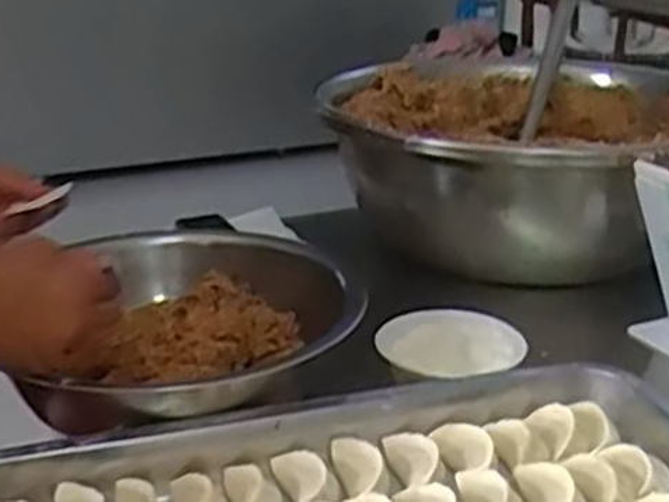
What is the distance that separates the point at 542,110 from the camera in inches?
45.25

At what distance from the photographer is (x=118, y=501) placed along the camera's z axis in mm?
566

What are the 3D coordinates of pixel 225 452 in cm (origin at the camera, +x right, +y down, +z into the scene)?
(-7.1, 13.1, 60.4)

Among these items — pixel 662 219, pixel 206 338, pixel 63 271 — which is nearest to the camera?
pixel 63 271

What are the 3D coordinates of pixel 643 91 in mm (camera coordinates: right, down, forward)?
(370, -191, 1101)

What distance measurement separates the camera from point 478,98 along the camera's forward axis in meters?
1.17

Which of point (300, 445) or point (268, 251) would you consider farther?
point (268, 251)

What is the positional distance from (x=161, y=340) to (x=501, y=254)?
1.239 feet

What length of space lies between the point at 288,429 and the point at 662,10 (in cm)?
203.6

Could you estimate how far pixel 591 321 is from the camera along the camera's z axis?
948 mm

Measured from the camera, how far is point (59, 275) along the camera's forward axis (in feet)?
1.85

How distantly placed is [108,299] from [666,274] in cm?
48.9

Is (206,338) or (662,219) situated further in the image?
(662,219)

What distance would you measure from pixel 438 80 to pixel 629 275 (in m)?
0.36

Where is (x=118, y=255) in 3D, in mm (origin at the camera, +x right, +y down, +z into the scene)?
(-187, 4, 810)

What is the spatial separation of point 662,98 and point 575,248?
0.947 ft

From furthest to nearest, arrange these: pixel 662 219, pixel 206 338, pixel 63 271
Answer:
pixel 662 219 > pixel 206 338 > pixel 63 271

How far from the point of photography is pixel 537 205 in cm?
87.9

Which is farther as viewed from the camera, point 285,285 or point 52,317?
point 285,285

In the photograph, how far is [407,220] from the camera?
0.91 meters

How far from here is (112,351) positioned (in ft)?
2.37

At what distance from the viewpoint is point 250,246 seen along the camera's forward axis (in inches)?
31.20

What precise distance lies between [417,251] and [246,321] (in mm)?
281
